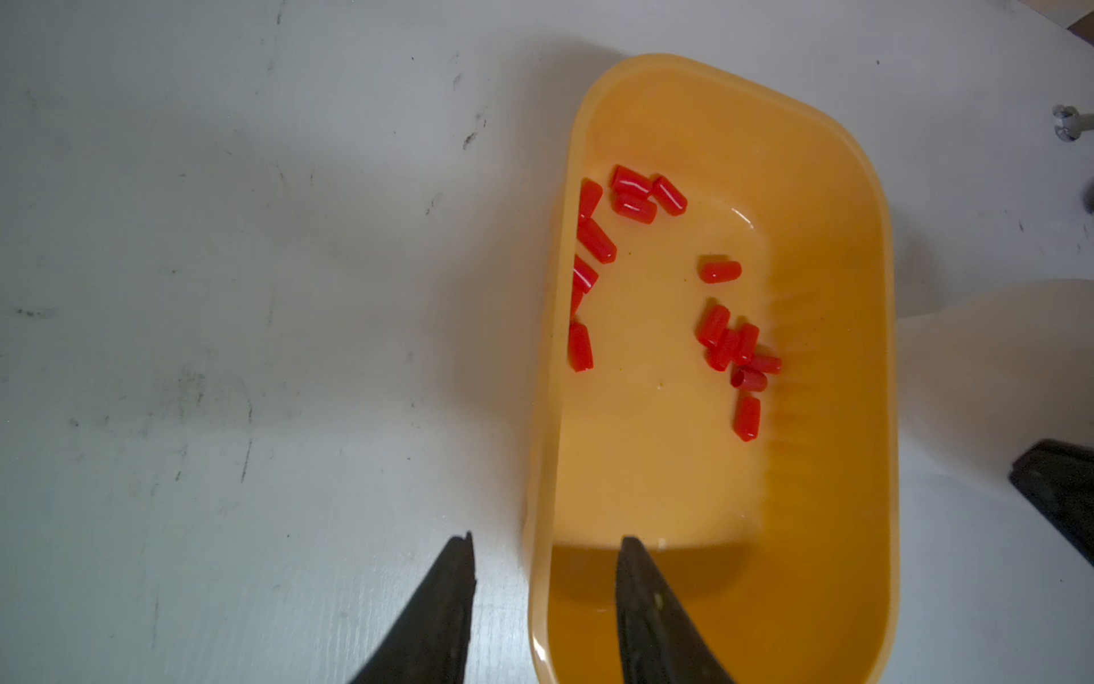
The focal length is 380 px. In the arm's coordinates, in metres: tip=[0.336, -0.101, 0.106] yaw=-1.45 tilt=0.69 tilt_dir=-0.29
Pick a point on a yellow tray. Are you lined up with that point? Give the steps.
Yellow tray: pixel (769, 518)
Spot straight below the gripper: (483, 483)
Error right in the image ≈ 0.155 m
Error up in the image ≈ -0.023 m
Image right, in the arm's axes = (cos(yaw), sin(yaw)) = (cos(-1.45), sin(-1.45)) = (0.121, -0.993)
Image up, in the arm's axes = (-sin(yaw), cos(yaw)) = (0.993, 0.121)
Move = error right × image right + error up × image up = 0.155 × (0.121, -0.993) + (-0.023) × (0.993, 0.121) = (-0.004, -0.157) m
Target = tip + move = (0.336, -0.101) + (-0.004, -0.157) = (0.332, -0.258) m
Distance to move = √((-0.004)² + (-0.157)²) = 0.157 m
Lined up (within 0.02 m)? 0.157 ≥ 0.02, so no
